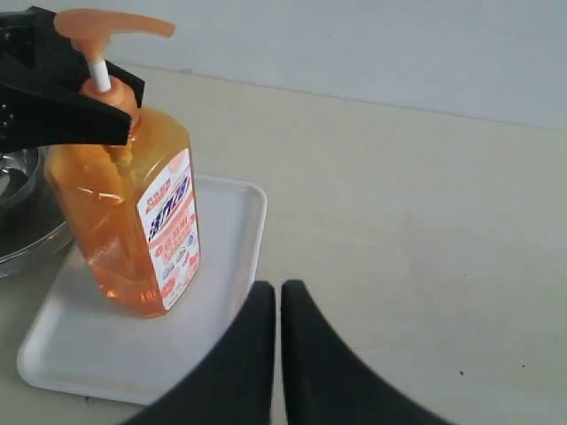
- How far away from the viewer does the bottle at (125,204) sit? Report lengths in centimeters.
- The depth is 28.1cm.
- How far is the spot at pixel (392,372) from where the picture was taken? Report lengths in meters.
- Around 0.423m.
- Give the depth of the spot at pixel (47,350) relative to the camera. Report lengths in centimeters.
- About 40.9cm from the camera.
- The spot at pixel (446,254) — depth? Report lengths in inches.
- 20.2in.
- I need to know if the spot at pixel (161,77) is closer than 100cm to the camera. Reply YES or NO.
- YES
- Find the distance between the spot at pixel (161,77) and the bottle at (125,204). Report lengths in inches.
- Somewhere around 17.9in.
